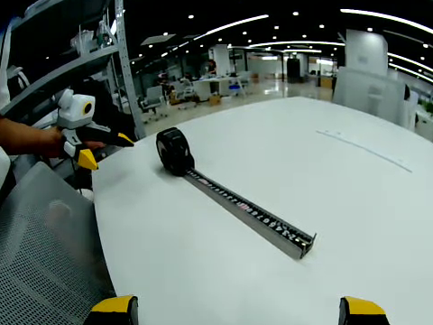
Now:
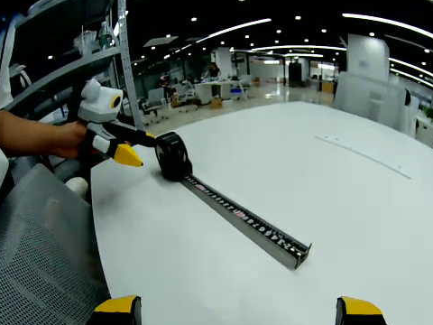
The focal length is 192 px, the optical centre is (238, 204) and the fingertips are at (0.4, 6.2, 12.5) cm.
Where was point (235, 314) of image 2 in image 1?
[236, 312]
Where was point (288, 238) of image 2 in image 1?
[292, 229]
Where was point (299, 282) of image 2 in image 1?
[304, 273]
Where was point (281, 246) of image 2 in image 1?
[286, 237]
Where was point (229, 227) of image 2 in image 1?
[233, 219]
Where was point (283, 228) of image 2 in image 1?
[287, 220]
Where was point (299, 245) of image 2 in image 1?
[304, 236]
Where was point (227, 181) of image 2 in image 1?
[230, 175]
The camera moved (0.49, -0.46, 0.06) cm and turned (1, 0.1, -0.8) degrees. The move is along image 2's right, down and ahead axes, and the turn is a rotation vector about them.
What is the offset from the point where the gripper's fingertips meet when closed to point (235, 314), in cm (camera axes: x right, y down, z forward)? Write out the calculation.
Match in image 1: (236, 312)
Lens distortion: too large to triangulate
Estimated depth ≈ 15.1 cm
Right of the camera ≈ -0.3 cm
Down from the camera ≈ 9.9 cm
From the fingertips = (right, down, depth) - fingertips = (-0.3, 9.9, 15.1) - (0.4, 6.2, 12.5) = (-0.7, 3.7, 2.6) cm
Between the fingers? no
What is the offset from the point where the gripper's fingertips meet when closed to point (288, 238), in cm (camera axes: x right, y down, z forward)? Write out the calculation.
Match in image 1: (292, 229)
Lens distortion: small
Corrected for the turn = (292, 229) rotated by (-1, -0.1, 0.8) degrees = (291, 233)
Disparity in y = 233 - 238 = -5 px, too small to triangulate
Estimated depth ≈ 20.6 cm
Right of the camera ≈ 5.5 cm
Down from the camera ≈ 3.8 cm
From the fingertips = (right, down, depth) - fingertips = (5.5, 3.8, 20.6) - (0.4, 6.2, 12.5) = (5.1, -2.4, 8.1) cm
Between the fingers? no
